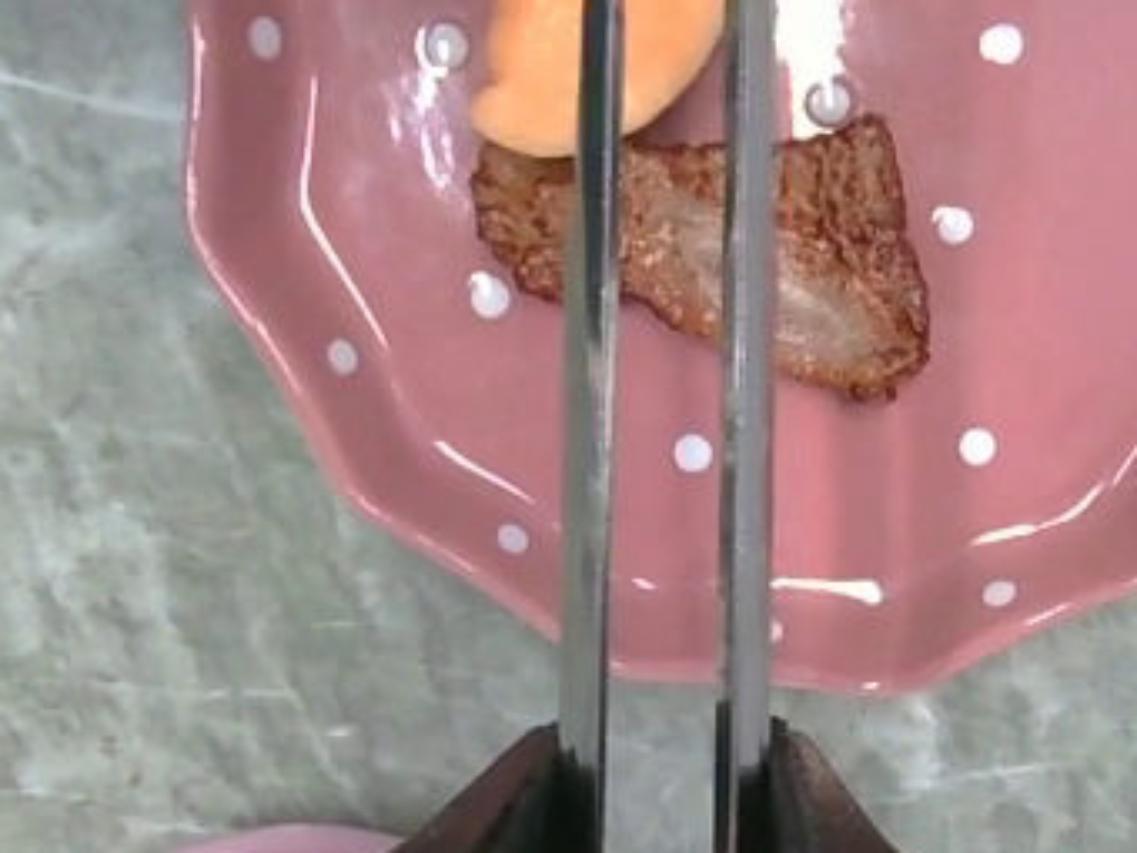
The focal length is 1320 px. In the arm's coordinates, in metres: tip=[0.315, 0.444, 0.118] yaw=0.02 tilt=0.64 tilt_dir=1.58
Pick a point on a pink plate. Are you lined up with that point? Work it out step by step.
Pink plate: pixel (1135, 25)
Going straight down, the gripper lands at: (680, 586)
Error right in the image: about 0.075 m
Error up in the image: about 0.095 m
Image right, in the arm's axes = (cos(yaw), sin(yaw)) = (cos(0.02), sin(0.02)) = (1.000, 0.020)
Image up, in the arm's axes = (-sin(yaw), cos(yaw)) = (-0.020, 1.000)
Move = error right * image right + error up * image up = 0.075 * (1.000, 0.020) + 0.095 * (-0.020, 1.000) = (0.073, 0.097) m
New position = tip + move = (0.315, 0.444) + (0.073, 0.097) = (0.388, 0.541) m
Distance to move = sqrt(0.073^2 + 0.097^2) = 0.121 m
Lined up (within 0.02 m)? 0.121 >= 0.02, so no
